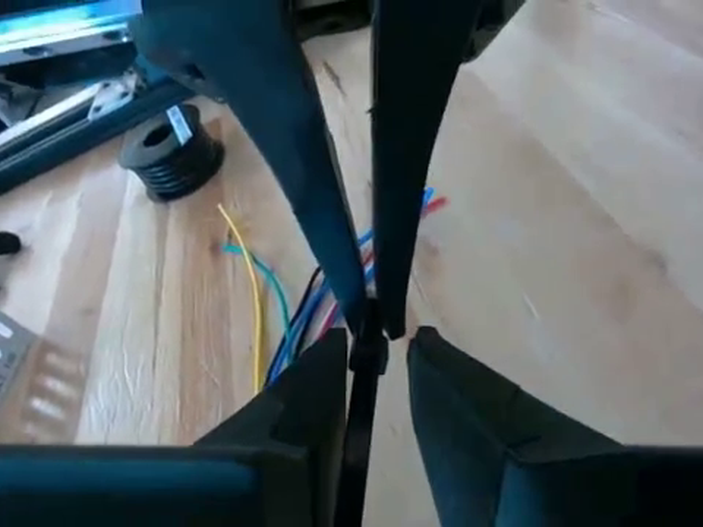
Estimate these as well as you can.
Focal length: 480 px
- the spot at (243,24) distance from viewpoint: 9.4 centimetres.
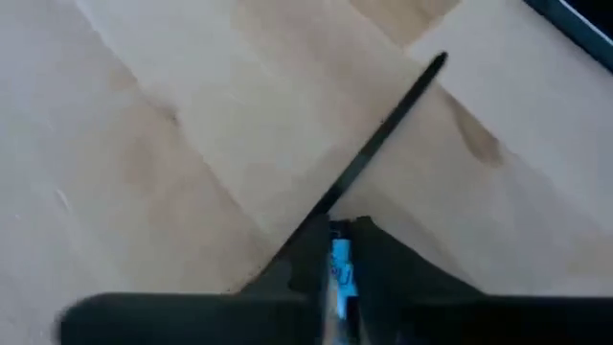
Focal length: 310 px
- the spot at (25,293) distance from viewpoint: 9.7 centimetres.
